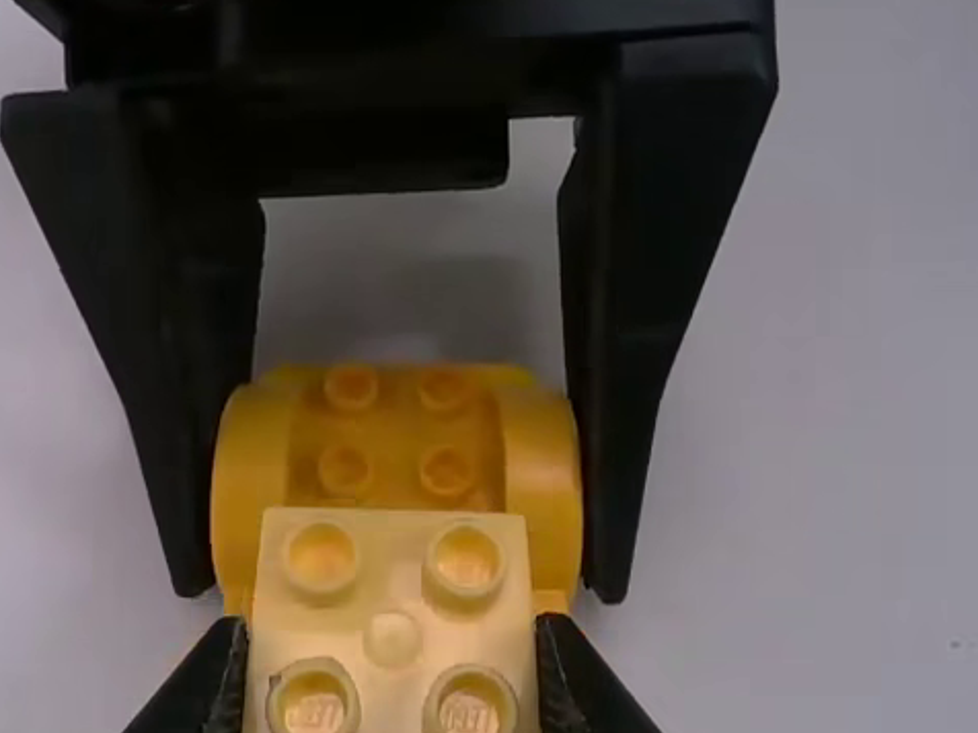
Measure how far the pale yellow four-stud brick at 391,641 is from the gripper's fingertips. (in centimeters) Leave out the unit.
0.6

